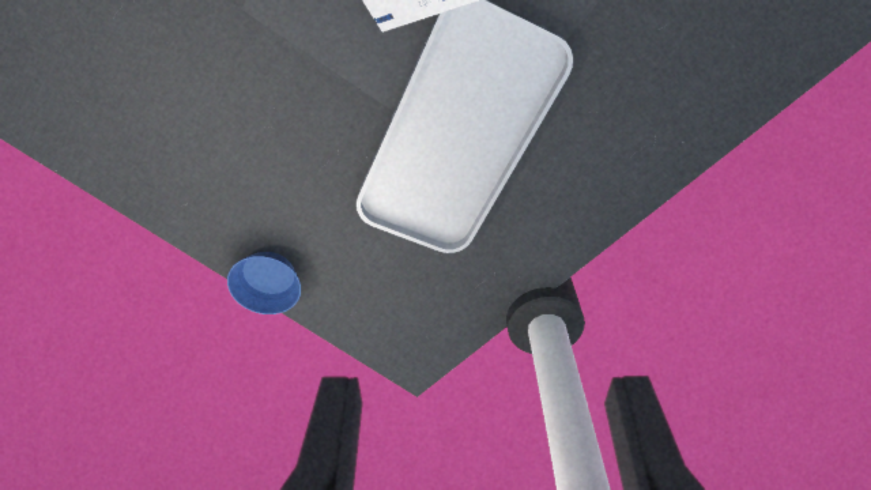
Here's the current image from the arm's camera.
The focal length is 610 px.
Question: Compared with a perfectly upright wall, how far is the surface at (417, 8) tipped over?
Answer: 44°

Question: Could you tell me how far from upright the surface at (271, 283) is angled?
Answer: 90°

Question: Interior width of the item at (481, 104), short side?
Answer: 0.120m

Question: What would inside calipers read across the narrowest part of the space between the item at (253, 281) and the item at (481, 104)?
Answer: 0.097m

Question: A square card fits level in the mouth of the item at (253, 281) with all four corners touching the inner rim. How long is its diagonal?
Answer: 0.077m

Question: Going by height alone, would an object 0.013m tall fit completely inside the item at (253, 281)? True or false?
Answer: True

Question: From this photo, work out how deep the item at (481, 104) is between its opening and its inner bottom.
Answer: 0.012m

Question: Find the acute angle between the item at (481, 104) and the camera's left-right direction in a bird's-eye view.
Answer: 65°

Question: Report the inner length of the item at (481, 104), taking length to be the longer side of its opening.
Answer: 0.239m

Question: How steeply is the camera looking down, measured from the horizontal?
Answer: 57°

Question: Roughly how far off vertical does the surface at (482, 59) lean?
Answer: 90°

